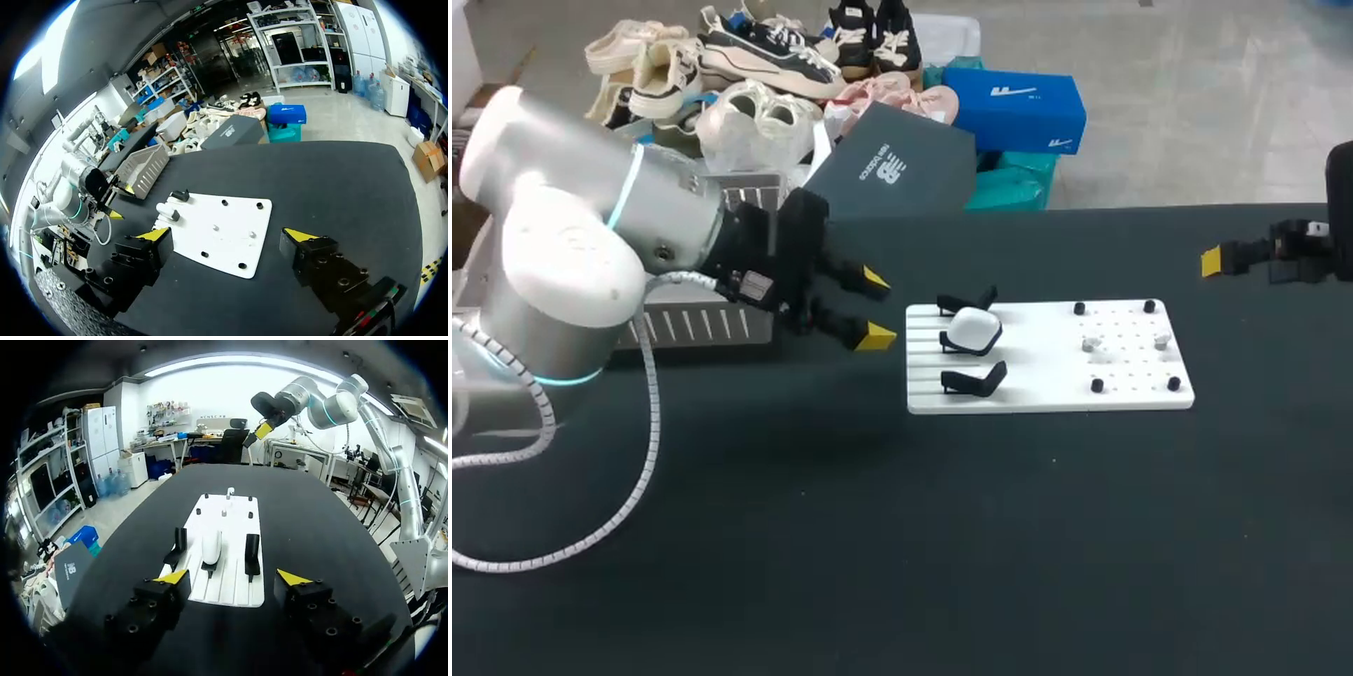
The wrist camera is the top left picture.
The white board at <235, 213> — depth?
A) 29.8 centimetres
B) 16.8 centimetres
A

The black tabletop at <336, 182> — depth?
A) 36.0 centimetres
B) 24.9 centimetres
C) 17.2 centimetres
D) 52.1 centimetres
B

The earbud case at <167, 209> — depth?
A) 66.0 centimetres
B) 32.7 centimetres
B

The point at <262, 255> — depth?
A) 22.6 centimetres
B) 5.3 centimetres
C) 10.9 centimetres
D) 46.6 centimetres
A

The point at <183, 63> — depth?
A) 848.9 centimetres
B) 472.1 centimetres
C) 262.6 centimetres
C

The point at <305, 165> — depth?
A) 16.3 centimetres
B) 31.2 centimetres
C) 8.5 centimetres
B

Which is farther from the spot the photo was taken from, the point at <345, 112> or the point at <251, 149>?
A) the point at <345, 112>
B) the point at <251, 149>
A

